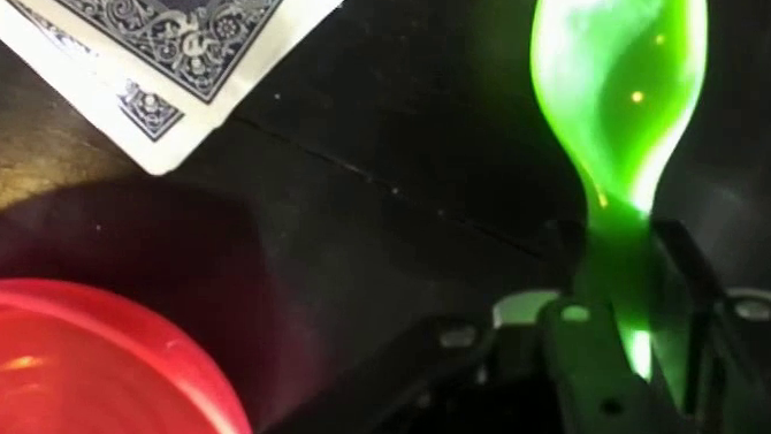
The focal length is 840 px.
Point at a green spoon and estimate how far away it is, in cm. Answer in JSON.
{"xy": [620, 2], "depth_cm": 15.4}
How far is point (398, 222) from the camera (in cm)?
20.7
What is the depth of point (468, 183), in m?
0.207
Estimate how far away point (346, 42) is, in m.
0.197
